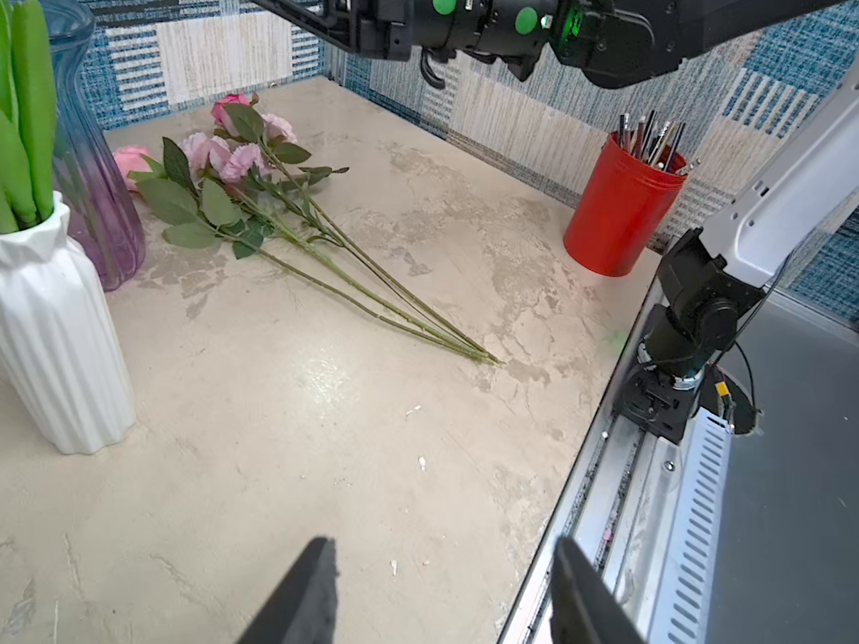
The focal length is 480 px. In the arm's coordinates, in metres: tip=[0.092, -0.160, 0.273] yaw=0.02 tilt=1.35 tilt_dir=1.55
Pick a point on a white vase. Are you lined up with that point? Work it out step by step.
White vase: pixel (35, 291)
Going straight down, the gripper lands: below the picture
Offset right in the picture ≈ -0.206 m
Offset up in the picture ≈ 0.157 m
Picture right, in the arm's axes = (cos(yaw), sin(yaw)) = (cos(0.02), sin(0.02)) = (1.000, 0.020)
Picture up, in the arm's axes = (-sin(yaw), cos(yaw)) = (-0.020, 1.000)
Move = offset right × picture right + offset up × picture up = -0.206 × (1.000, 0.020) + 0.157 × (-0.020, 1.000) = (-0.209, 0.153) m
New position = tip + move = (0.092, -0.160) + (-0.209, 0.153) = (-0.117, -0.007) m
Distance to move = √((-0.209)² + 0.153²) = 0.259 m
Lined up (within 0.02 m)? 0.259 ≥ 0.02, so no
